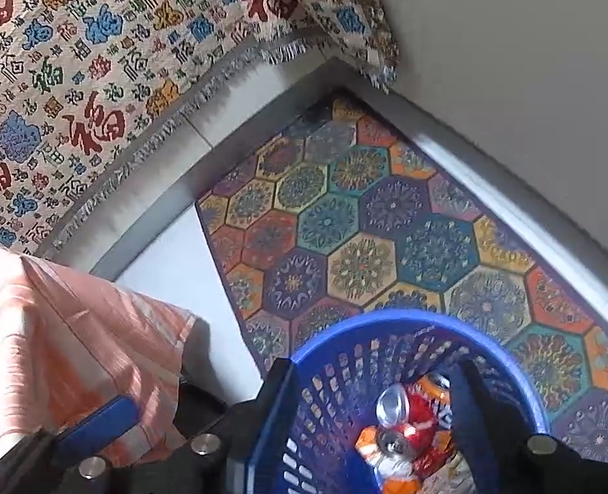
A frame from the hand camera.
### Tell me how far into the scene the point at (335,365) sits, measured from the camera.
33.7 cm

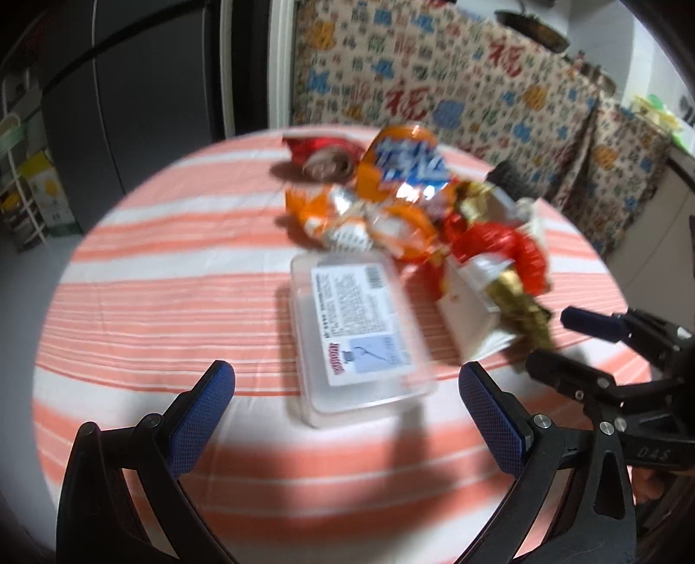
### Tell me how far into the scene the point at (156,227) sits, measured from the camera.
17.6 cm

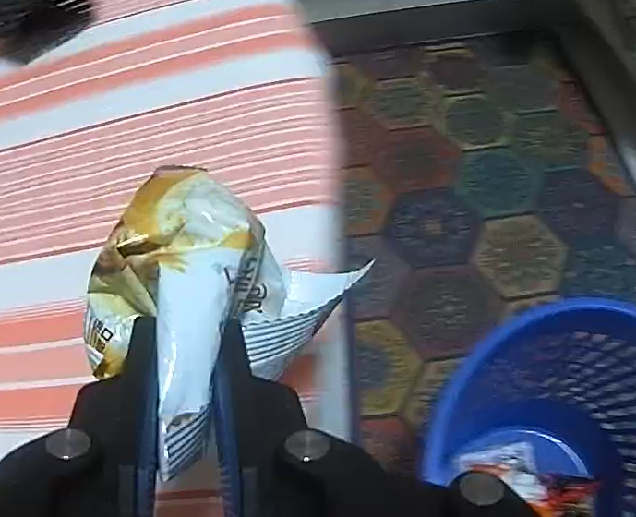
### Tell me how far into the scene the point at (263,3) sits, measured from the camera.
29.5 cm

